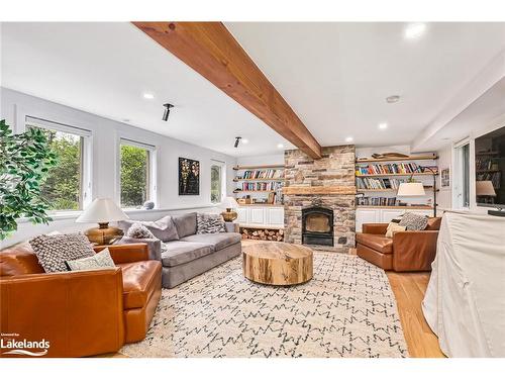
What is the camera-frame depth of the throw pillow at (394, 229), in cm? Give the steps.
Edges: (386, 230), (406, 230)
True size across the view ≈ 32.5 cm
Apparent size = 406 - 386 = 20 px
Focal length ≈ 250 px
Distance = focal length × true size / apparent size = 250 × 32.5 / 20 = 406.2 cm
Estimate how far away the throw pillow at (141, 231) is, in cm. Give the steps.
Edges: (126, 235), (158, 239)
True size across the view ≈ 39.9 cm
Apparent size = √((158 - 126)² + (239 - 235)²) = 32 px
Distance = focal length × true size / apparent size = 250 × 39.9 / 32 = 311.7 cm
